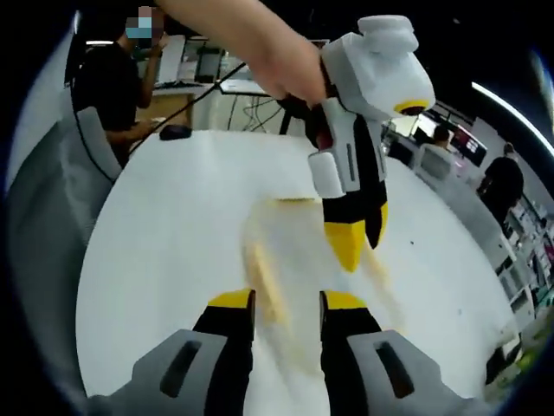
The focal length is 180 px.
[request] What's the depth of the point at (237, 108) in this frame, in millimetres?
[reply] About 872 mm
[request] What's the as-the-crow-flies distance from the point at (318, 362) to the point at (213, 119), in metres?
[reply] About 2.093 m
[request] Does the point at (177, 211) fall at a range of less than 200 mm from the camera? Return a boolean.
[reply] False
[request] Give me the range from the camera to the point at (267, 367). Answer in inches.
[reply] About 5.0 in
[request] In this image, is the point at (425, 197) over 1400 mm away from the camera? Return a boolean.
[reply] False
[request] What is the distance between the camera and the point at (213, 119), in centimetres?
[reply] About 169.4 cm
